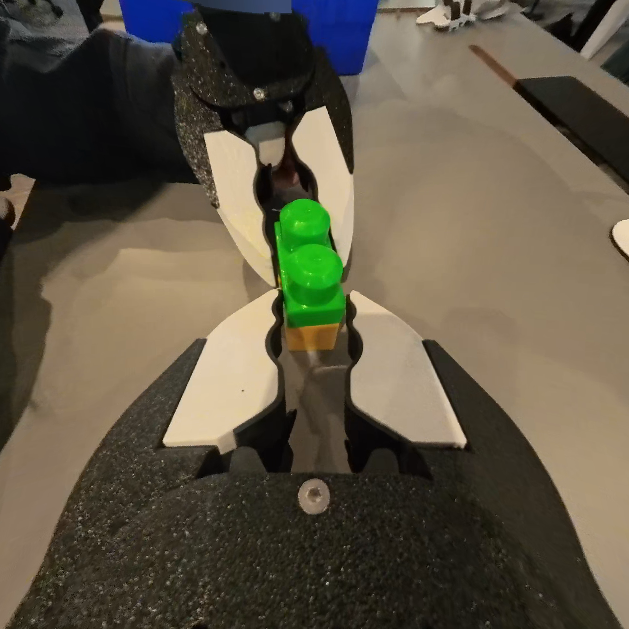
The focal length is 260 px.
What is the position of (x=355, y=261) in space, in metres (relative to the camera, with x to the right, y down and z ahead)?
(0.034, -0.044, 0.222)

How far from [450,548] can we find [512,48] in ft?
2.252

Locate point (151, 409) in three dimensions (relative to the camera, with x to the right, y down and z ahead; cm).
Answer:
(-4.2, 2.5, 6.8)

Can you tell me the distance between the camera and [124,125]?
0.219 meters

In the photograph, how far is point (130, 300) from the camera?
198 mm

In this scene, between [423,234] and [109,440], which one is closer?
[109,440]

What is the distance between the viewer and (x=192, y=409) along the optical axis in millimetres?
68

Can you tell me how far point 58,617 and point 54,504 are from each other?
0.515 ft

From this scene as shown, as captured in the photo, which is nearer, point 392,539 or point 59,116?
point 392,539

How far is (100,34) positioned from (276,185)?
0.520 ft

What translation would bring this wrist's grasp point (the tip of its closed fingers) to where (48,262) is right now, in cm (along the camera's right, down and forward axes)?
(-21.2, -3.1, 6.8)

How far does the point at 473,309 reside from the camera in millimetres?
204

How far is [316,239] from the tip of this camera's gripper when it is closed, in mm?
30

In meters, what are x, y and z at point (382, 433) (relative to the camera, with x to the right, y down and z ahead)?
(0.017, 0.029, 0.065)

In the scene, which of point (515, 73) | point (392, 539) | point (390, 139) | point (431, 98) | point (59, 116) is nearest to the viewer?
point (392, 539)

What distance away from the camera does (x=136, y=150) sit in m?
0.238

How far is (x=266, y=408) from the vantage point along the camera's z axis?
0.225 ft

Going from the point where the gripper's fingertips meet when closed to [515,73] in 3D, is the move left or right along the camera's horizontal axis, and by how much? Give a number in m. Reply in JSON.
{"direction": "right", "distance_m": 0.300}

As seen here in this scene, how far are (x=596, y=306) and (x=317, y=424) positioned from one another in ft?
0.776

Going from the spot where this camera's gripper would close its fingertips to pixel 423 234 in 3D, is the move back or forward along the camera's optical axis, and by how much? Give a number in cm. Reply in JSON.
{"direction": "forward", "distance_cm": 9.6}

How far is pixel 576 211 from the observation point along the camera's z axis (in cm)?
25.8

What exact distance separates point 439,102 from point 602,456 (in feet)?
1.344

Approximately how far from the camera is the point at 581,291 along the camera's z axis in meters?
0.214

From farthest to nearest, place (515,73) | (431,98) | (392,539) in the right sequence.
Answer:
(515,73)
(431,98)
(392,539)

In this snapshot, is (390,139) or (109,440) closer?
(109,440)

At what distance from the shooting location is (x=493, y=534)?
0.044 meters

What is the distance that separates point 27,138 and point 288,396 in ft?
0.941
